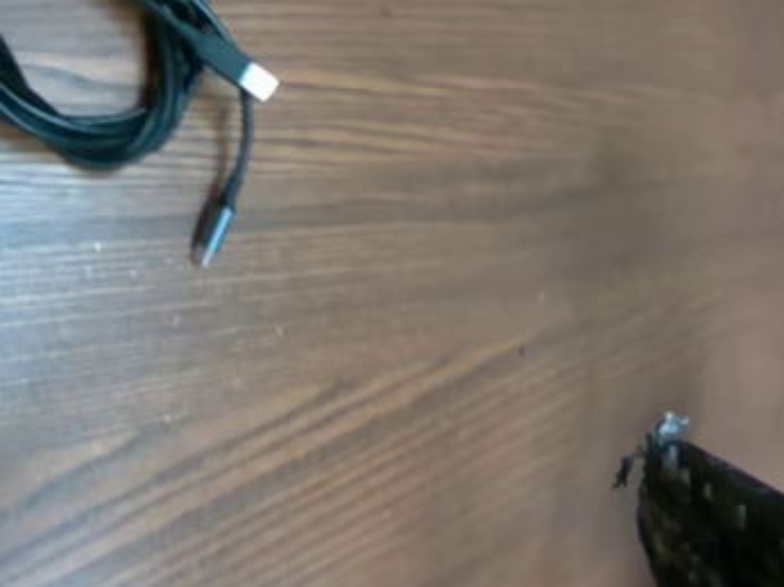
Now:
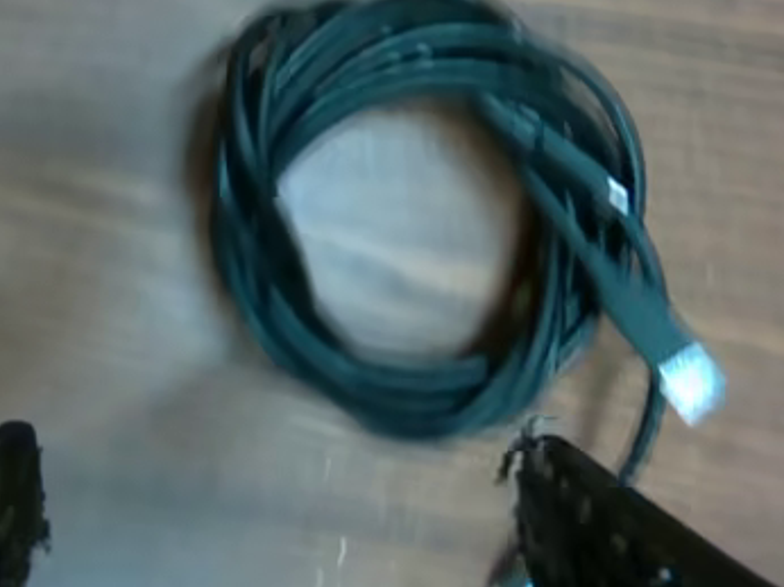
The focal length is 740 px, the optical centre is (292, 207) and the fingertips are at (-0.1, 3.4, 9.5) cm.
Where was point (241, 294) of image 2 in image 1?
out of view
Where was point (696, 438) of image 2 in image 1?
[287, 141]
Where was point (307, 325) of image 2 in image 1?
[29, 102]
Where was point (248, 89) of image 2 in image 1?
out of view
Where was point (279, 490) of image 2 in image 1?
[46, 224]
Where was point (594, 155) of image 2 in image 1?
out of view
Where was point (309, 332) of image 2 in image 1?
[32, 106]
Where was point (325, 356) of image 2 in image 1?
[47, 119]
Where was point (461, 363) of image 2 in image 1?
[131, 111]
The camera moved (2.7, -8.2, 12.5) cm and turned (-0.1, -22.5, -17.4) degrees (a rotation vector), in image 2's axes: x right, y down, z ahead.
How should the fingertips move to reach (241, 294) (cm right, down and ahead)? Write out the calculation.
Match in image 1: out of view, so can't triangulate
Depth by eye ≈ 17.8 cm
Right of the camera = (x - centre x) · depth / focal length = (241 - 292) · 17.8 / 740 = -1.2 cm
Down from the camera = (y - centre y) · depth / focal length = (294 - 207) · 17.8 / 740 = 2.1 cm
Offset = (right, down, depth) - fingertips = (-1.2, 2.1, 17.8) - (-0.1, 3.4, 9.5) = (-1.1, -1.3, 8.3) cm
Would the fingertips close on that exact spot? no
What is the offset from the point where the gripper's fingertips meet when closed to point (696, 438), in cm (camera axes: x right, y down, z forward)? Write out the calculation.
Match in image 1: (287, 141)
Lens distortion: small
Corrected for the turn = (287, 141) rotated by (0.1, 22.5, 17.4) degrees = (611, 183)
Parallax in y = 183 - 438 = -255 px
Pixels from centre = 183 - 207 = -24 px
Depth = (focal length · move down - pixels from centre · move ahead) / parallax = (740 · (-8.2) - (-24) · 12.5) / (-255) = (-6068 - (-300)) / (-255) = -5768 / (-255) = 22.6 cm
Right of the camera ≈ 12.5 cm
Down from the camera ≈ 7.1 cm
Offset = (right, down, depth) - fingertips = (12.5, 7.1, 22.6) - (-0.1, 3.4, 9.5) = (12.6, 3.7, 13.1) cm
Would the fingertips close on that exact spot? no
